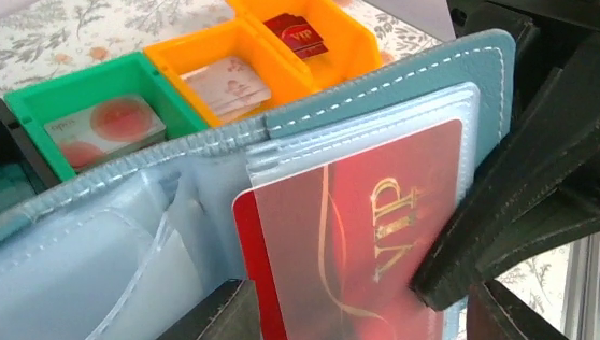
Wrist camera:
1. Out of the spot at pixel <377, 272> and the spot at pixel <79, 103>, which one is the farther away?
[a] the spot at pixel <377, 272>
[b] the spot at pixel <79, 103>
[b] the spot at pixel <79, 103>
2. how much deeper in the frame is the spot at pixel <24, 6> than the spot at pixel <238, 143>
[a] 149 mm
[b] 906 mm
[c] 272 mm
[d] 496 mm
[d] 496 mm
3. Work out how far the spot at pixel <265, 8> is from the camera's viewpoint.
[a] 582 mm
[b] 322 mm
[a] 582 mm
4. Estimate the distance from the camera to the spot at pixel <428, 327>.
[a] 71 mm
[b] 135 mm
[b] 135 mm
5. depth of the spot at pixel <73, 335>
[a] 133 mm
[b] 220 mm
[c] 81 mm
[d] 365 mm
[c] 81 mm
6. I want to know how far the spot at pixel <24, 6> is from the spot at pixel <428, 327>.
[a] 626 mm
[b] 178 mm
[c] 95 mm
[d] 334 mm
[a] 626 mm
